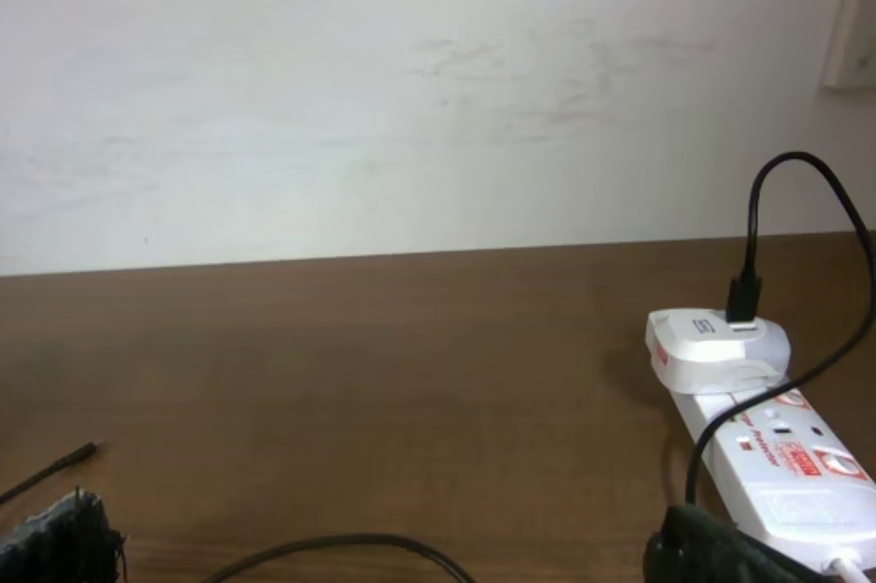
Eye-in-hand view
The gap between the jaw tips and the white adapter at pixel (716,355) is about 30.1 centimetres.
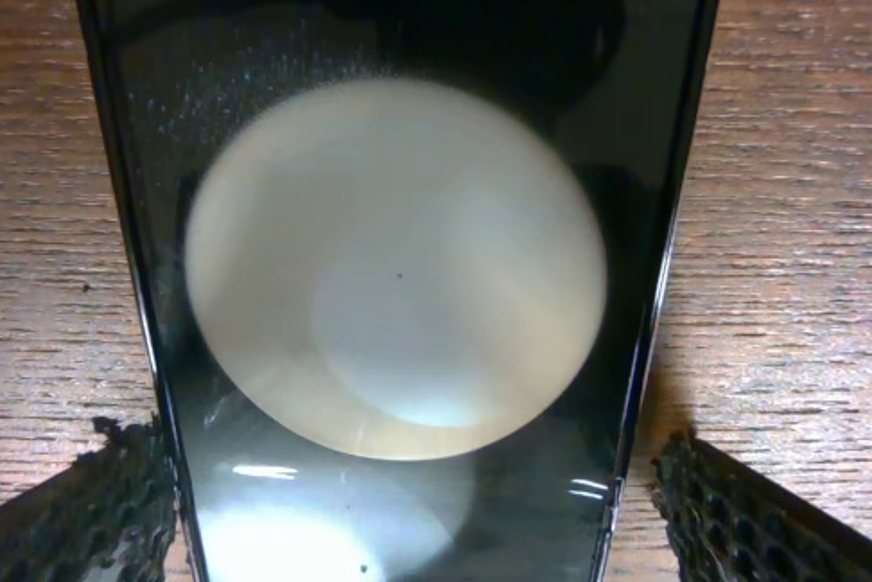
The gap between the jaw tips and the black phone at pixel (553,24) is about 6.9 centimetres.
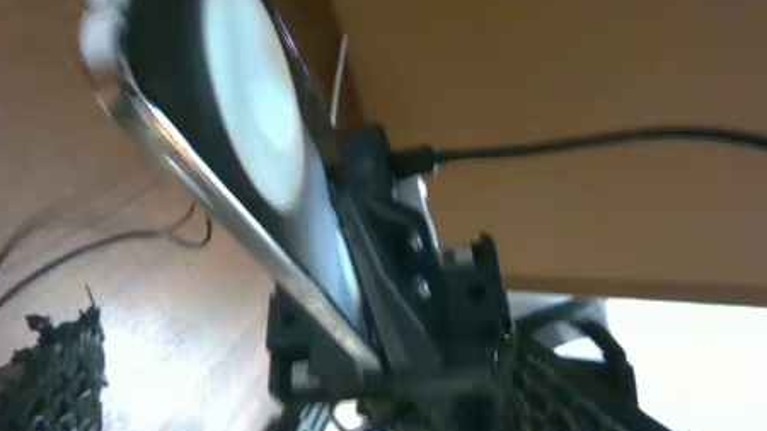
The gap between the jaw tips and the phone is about 5.7 centimetres.
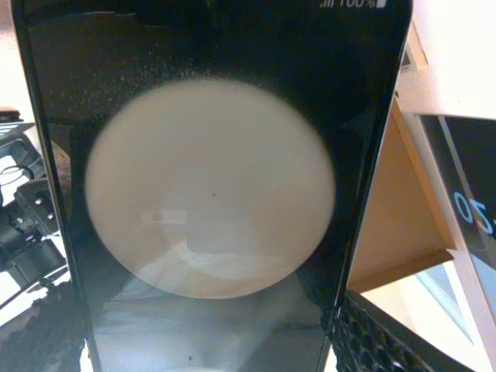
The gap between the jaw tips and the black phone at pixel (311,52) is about 7.0 centimetres.
